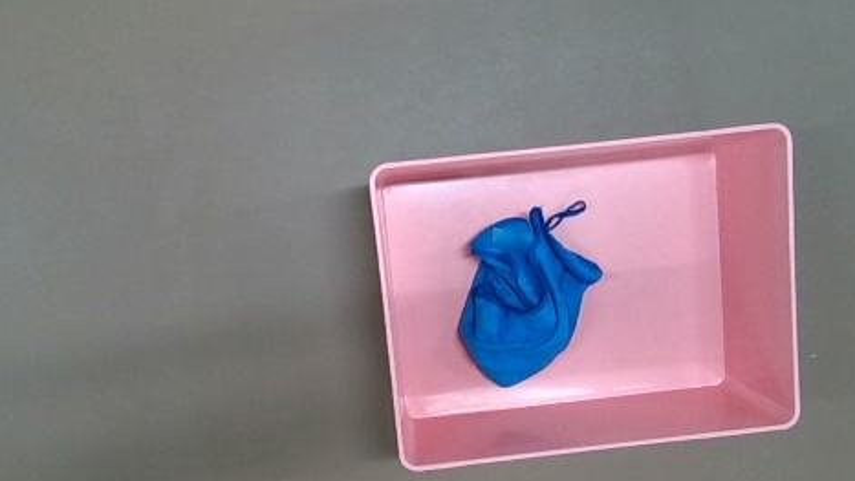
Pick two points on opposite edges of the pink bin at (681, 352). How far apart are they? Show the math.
Real span ~ 33.1 cm
Edges: (387, 318), (793, 277)
Span in the image = sqrt((793 - 387)**2 + (318 - 277)**2) = 408 px
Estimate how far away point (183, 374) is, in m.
0.641
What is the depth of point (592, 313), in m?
0.639
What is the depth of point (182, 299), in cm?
63.2
